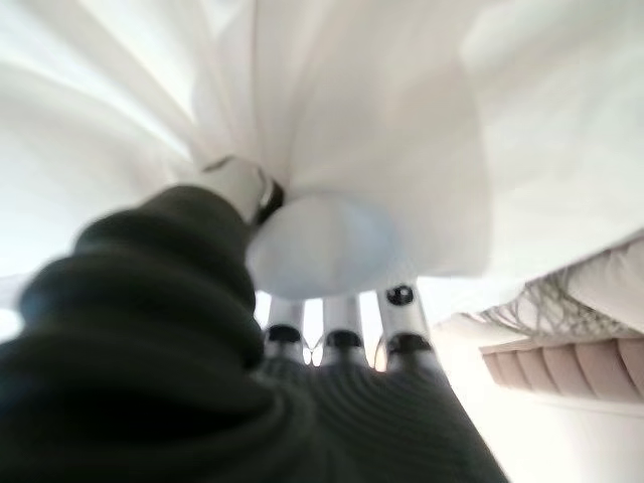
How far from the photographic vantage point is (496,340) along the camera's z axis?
1.222 metres

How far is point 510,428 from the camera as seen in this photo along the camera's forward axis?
1.444 metres
